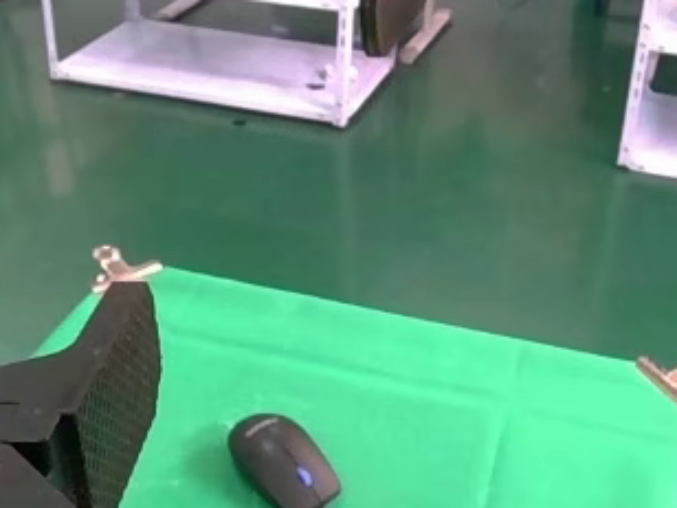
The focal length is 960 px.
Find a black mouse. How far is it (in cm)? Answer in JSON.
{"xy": [280, 462], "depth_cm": 75.4}
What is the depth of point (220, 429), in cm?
82.1
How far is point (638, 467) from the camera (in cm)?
80.4
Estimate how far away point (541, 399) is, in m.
0.87
